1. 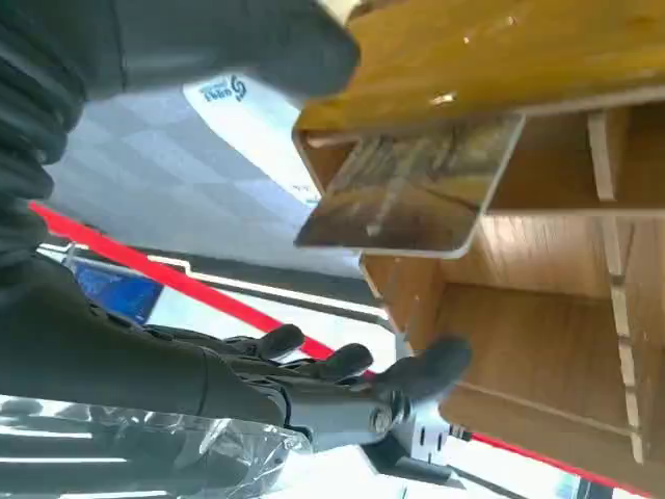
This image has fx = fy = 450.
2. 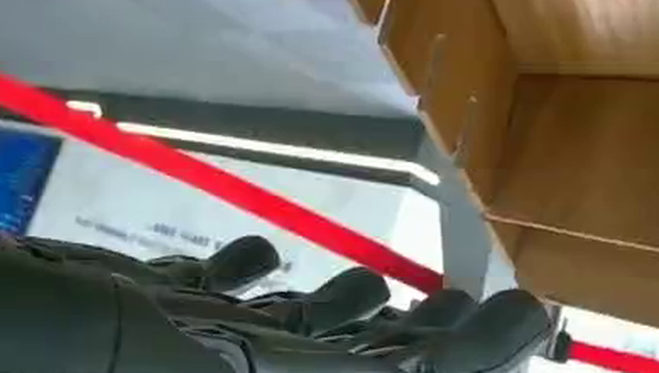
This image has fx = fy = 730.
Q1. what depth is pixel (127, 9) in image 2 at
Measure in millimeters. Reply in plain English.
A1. It's roughly 2995 millimetres from the lens.

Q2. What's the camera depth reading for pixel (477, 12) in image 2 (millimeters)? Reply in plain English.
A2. 219 millimetres, roughly.

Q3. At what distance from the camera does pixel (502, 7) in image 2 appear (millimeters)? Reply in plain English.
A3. Approximately 222 millimetres.

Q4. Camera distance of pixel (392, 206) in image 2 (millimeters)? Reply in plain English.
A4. 3181 millimetres or so.

